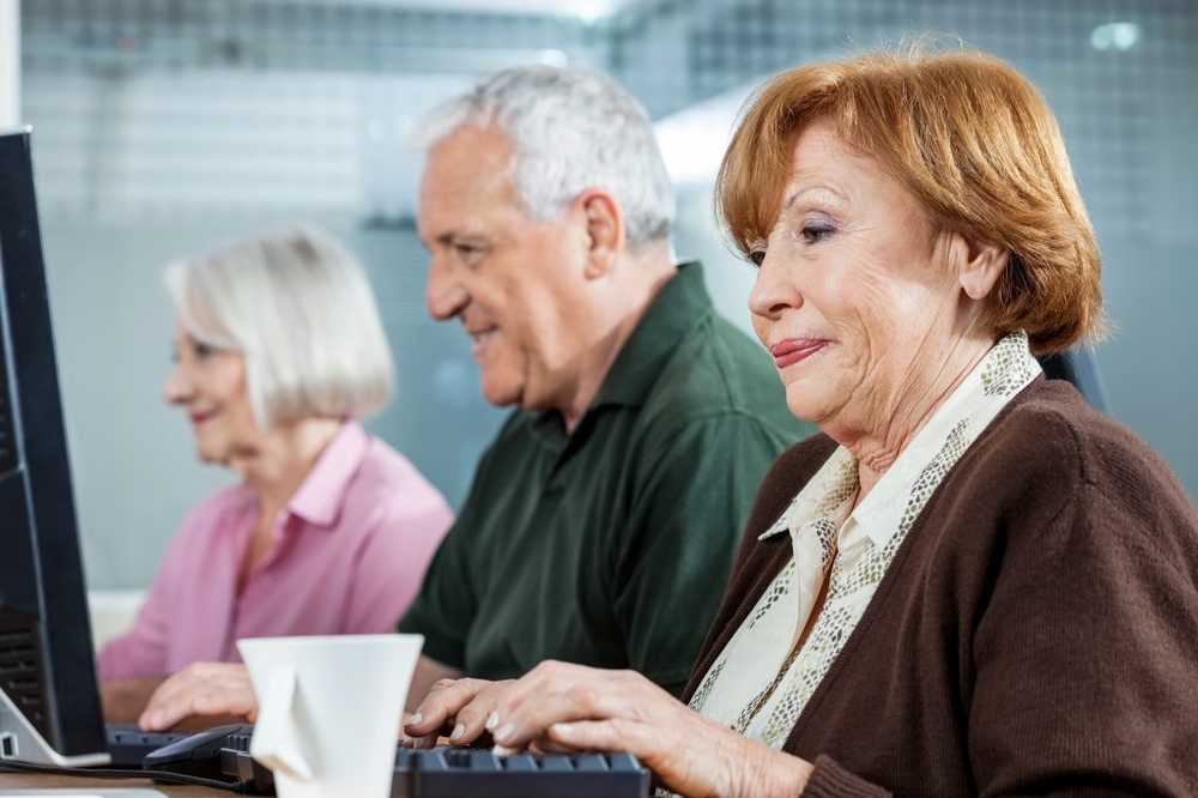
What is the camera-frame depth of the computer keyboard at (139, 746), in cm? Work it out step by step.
Opposite edges: (106, 731), (185, 735)
Physical size across the line of sight ≈ 4.8 cm
Size in pixels = sqrt((185 - 106)^2 + (735 - 731)^2) = 79 px
Focal length ≈ 2930 px
Distance = focal length * physical size / size in pixels = 2930 * 4.8 / 79 = 178.0 cm
